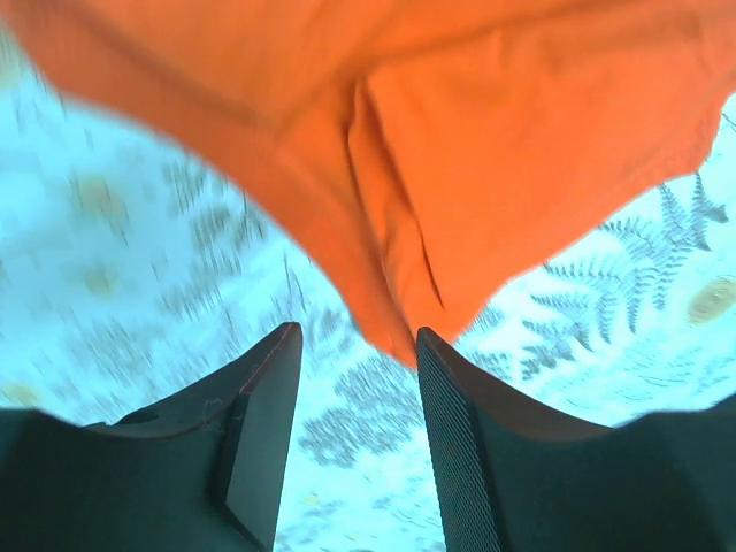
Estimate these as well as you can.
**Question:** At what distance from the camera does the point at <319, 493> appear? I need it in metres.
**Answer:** 0.309

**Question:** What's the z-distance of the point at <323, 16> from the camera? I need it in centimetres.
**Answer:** 15.5

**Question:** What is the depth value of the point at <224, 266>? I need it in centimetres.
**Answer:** 21.2

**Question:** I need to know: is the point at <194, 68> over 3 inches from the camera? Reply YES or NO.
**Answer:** YES.

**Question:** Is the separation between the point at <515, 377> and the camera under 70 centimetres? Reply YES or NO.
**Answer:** YES.

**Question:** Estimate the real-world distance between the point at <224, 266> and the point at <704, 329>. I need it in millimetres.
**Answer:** 321

